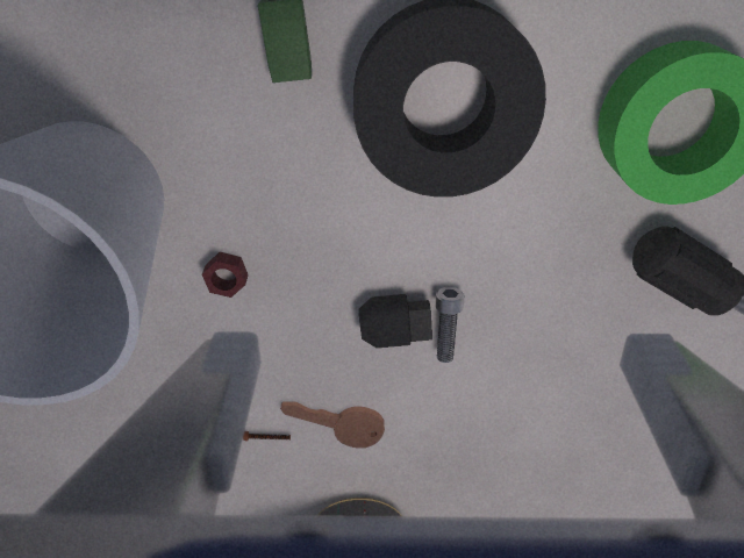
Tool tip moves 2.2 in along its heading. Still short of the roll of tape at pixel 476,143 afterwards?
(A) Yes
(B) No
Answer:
A
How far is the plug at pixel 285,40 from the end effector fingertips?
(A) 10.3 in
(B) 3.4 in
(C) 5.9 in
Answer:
C
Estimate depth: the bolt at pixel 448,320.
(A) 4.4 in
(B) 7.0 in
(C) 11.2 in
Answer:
C
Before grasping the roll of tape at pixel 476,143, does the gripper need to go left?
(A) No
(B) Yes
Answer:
A
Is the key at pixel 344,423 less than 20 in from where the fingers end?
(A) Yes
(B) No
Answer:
A
